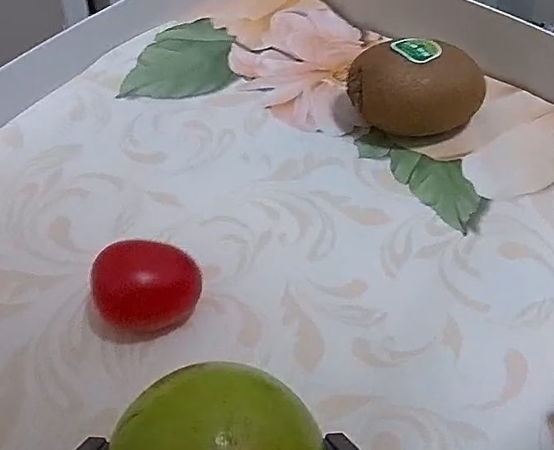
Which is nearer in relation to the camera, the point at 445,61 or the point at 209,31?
the point at 445,61

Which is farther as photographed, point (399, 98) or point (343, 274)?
point (399, 98)

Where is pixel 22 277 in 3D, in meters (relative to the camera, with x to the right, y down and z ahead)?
(-0.093, 0.018, 0.214)

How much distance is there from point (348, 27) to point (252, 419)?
264 millimetres

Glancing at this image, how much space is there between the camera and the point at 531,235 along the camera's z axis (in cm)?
22.6

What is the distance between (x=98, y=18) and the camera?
0.28 meters

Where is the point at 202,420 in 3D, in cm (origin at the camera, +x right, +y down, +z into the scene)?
(-1.4, 3.8, 11.7)

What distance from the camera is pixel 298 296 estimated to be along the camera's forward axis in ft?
0.68

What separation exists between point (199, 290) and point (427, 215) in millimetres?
93

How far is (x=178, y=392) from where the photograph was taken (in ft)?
0.41

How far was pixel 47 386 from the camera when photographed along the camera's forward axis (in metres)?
0.18

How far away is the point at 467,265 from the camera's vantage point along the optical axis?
0.22 meters

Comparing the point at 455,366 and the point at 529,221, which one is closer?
the point at 455,366

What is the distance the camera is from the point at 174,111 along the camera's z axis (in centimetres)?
28.3

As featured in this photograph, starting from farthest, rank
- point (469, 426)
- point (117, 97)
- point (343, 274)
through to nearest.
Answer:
point (117, 97) → point (343, 274) → point (469, 426)

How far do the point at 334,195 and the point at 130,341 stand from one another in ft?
0.32

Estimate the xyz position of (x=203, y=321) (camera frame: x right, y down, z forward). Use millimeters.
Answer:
(-24, 31, 200)

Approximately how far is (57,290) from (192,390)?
0.347 ft

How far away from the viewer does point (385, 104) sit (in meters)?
0.25

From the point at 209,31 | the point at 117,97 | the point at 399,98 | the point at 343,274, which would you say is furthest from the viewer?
the point at 209,31

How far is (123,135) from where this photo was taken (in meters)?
0.27

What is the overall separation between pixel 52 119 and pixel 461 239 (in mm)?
184

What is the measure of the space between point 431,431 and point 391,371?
0.02 m
